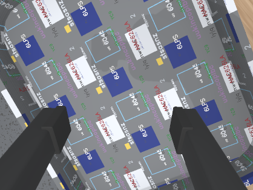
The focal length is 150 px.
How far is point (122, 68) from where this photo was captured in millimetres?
183

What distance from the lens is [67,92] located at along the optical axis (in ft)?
0.645

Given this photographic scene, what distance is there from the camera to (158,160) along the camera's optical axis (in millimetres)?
203

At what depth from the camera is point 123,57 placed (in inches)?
7.07

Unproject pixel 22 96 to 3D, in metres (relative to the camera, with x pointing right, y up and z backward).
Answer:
(-0.125, -0.001, -0.187)

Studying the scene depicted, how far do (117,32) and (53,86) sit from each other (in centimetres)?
10.7

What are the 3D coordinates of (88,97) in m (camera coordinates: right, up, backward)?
(-0.049, -0.002, -0.195)

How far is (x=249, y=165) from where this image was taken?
173 millimetres

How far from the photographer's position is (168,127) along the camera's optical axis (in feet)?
0.629

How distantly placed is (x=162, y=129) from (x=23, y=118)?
16.4cm

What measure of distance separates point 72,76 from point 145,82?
92 millimetres

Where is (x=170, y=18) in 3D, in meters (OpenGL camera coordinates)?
(0.050, 0.087, -0.165)

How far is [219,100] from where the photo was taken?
0.178 meters

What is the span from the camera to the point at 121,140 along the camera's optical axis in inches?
7.97

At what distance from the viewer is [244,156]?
0.606 feet
